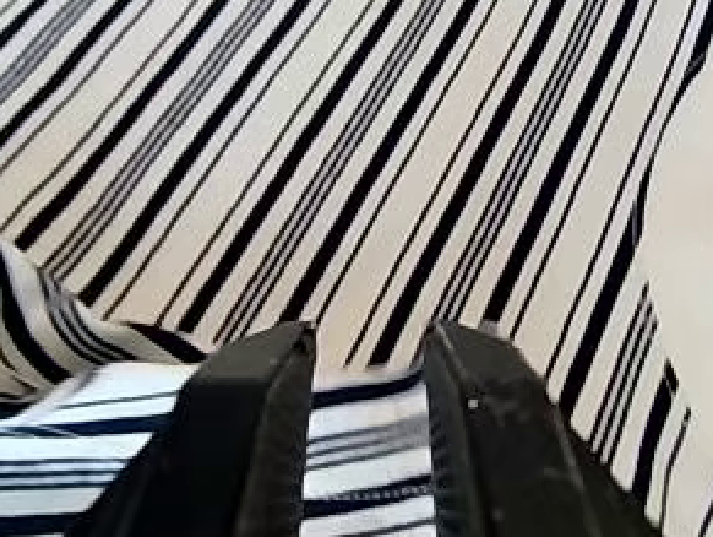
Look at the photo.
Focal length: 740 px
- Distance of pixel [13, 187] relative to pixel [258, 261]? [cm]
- 5.8cm
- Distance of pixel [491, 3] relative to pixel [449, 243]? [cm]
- 7.6cm
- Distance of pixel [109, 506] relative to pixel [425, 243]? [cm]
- 11.7cm
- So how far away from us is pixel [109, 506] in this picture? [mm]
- 63mm
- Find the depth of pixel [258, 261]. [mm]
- 169mm
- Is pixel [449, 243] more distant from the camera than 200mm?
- no
